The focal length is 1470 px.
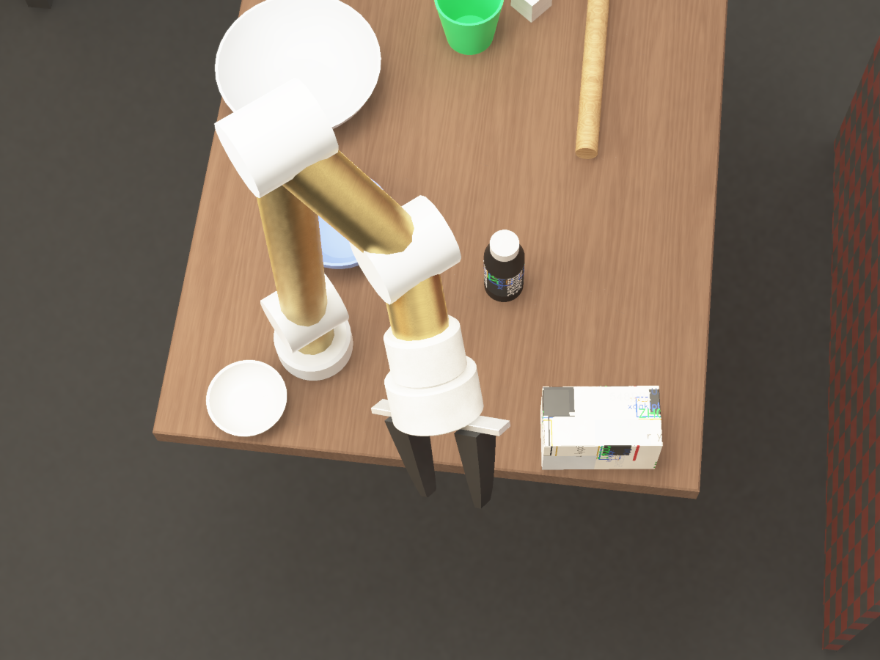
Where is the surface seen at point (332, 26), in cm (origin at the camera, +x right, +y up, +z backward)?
(-12.4, 35.0, -169.7)

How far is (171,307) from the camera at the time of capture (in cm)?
233.2

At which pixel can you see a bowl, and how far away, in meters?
(302,52), 1.710 meters

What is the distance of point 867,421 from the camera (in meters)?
1.953

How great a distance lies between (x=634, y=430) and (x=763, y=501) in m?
0.805

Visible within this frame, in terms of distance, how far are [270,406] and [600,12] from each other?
595 millimetres

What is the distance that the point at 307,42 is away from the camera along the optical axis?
1.709 m

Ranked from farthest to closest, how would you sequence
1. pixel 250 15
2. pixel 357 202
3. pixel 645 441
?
pixel 250 15, pixel 645 441, pixel 357 202

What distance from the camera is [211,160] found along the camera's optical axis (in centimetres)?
166.6

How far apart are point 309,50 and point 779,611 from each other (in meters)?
1.054

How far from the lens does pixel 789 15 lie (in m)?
2.503

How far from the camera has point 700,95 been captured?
66.02 inches

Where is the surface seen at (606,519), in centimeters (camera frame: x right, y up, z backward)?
(24.6, -28.1, -217.8)

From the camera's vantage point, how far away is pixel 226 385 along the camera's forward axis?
1.551 m

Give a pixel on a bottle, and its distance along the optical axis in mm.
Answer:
[504, 267], 1514 mm

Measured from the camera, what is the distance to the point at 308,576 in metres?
2.159

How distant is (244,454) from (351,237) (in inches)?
45.64

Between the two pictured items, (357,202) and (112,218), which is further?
(112,218)

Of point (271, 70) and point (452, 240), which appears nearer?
point (452, 240)
